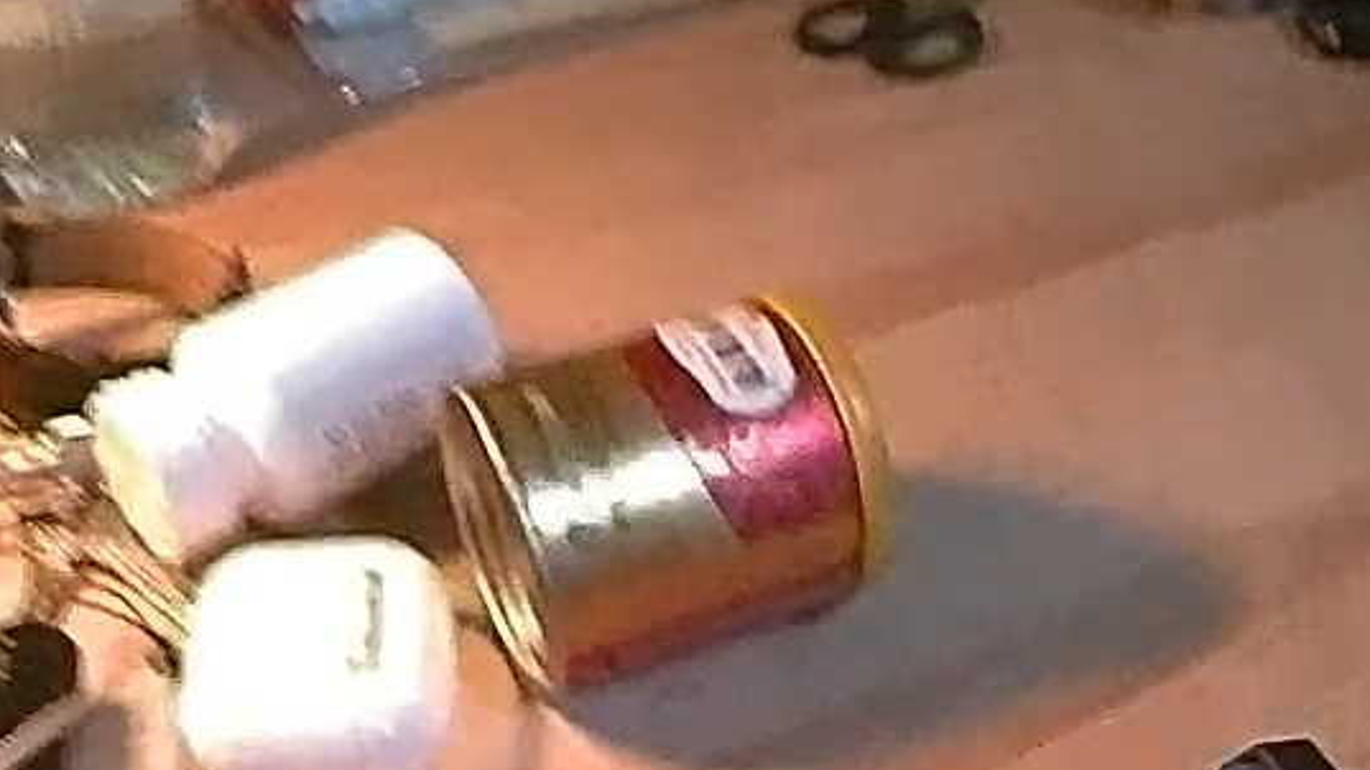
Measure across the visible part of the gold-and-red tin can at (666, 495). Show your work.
Physical size ≈ 5.0 cm
Opposite edges: (614, 343), (718, 645)
Apparent size = √((718 - 614)² + (645 - 343)²) = 319 px
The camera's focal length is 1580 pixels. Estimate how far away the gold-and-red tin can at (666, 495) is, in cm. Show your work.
Distance = focal length · physical size / apparent size = 1580 · 5.0 / 319 = 24.8 cm
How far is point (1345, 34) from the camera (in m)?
0.448
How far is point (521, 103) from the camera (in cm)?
46.4
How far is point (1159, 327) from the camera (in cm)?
34.2
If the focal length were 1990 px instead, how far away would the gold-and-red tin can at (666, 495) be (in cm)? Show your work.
Distance = focal length · physical size / apparent size = 1990 · 5.0 / 319 = 31.2 cm
